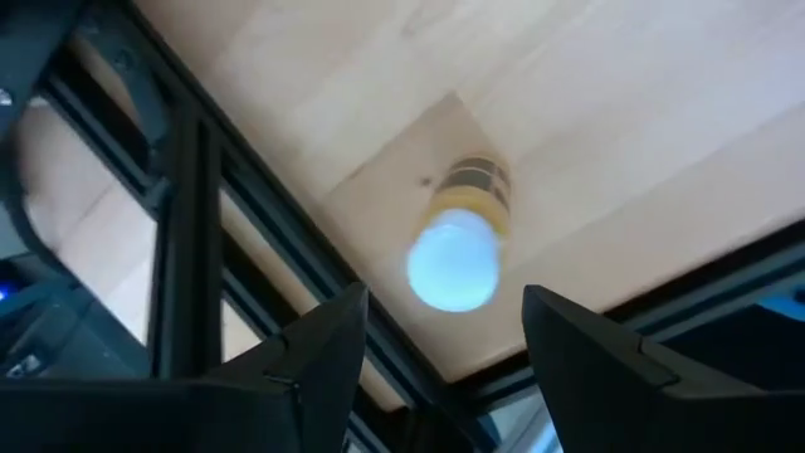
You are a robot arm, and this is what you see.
Dragging the mouse pointer from the yellow label at (x=473, y=203) to the black frame rails at (x=200, y=215) in this image, which way would it move, right or left?
Left
A pointer held at the black frame rails at (x=200, y=215) should indicate the yellow label at (x=473, y=203). Which way in the image does it aim horizontally, right or left?
Right
